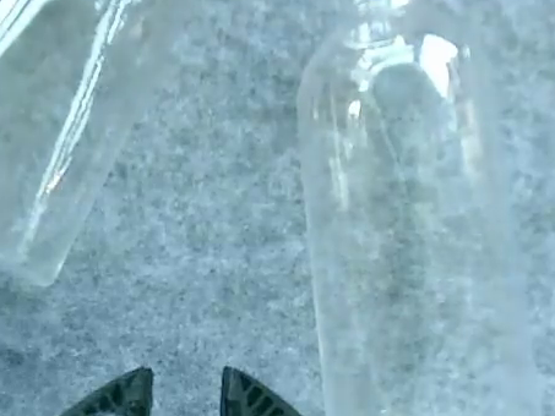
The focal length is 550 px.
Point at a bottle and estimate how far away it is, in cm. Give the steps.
Pixel: (431, 389)
Opposite edges: (308, 241), (508, 221)
Apparent size = √((508 − 308)² + (241 − 221)²) = 201 px
Actual size ≈ 5.3 cm
Depth = focal length × actual size ÷ apparent size = 550 × 5.3 ÷ 201 = 14.5 cm
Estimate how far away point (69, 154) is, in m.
0.138
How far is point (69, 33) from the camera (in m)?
0.141
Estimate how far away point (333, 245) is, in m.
0.140
